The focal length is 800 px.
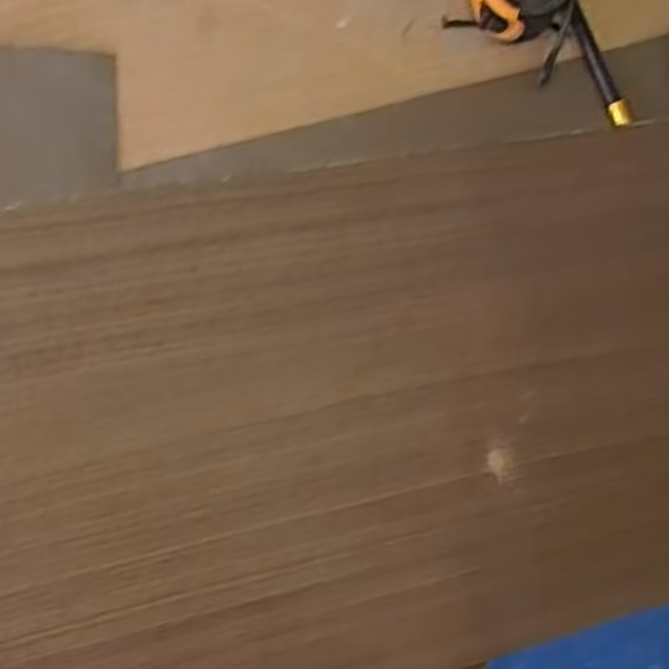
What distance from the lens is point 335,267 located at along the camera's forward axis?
1.660 feet

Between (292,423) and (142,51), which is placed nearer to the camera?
(292,423)

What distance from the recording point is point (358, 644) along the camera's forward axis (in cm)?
47.8

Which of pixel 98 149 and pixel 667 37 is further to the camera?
pixel 667 37

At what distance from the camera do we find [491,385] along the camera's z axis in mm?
537

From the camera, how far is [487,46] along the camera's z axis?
0.657 meters

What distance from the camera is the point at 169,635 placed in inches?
16.72

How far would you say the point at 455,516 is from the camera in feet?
1.709

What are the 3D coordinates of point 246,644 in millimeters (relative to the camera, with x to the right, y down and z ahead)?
(-49, 181, 445)

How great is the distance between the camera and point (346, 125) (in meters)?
0.615

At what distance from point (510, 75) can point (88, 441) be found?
1.373ft

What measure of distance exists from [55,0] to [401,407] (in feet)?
1.245

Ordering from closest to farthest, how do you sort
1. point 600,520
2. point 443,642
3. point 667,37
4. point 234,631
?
point 234,631 → point 443,642 → point 600,520 → point 667,37

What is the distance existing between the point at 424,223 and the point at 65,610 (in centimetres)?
32.2

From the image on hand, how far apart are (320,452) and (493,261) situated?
0.563ft

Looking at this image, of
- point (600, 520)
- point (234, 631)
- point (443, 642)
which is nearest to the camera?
point (234, 631)

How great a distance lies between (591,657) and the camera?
1.283 meters

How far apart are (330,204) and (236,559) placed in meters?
0.219

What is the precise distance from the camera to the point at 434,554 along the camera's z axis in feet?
1.680

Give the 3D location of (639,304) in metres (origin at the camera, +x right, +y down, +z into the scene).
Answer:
(0.196, -0.013, 0.594)

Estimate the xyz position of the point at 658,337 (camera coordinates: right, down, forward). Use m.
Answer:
(0.208, 0.008, 0.590)

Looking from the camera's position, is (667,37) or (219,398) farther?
(667,37)

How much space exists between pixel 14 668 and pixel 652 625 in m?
1.173
